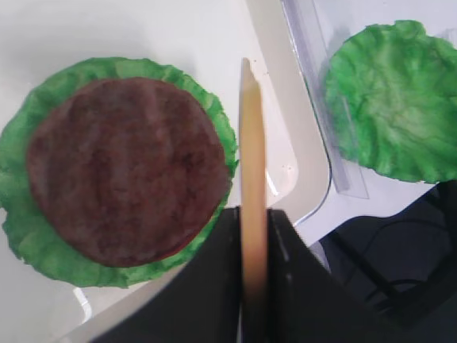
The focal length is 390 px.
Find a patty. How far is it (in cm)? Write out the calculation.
Location: (128, 171)
Edges: (55, 228), (203, 111)
Size in the image = √((203 − 55)² + (228 − 111)²) = 189 px
Physical size ≈ 8.5 cm
Depth = focal length × physical size ÷ size in the image = 390 × 8.5 ÷ 189 = 17.5 cm
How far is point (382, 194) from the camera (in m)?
0.328
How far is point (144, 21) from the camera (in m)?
0.223
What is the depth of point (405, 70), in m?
0.249
